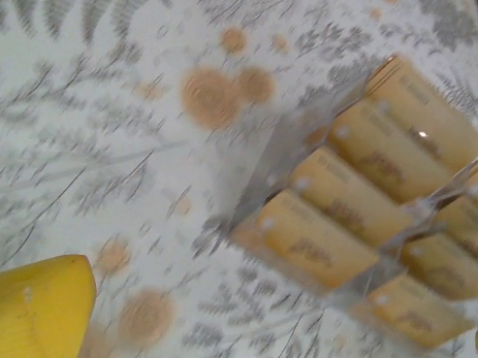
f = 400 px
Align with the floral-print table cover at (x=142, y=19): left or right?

left

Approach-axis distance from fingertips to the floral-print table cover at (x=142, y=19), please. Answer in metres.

0.208

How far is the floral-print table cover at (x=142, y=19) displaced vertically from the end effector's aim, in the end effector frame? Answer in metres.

up 0.017

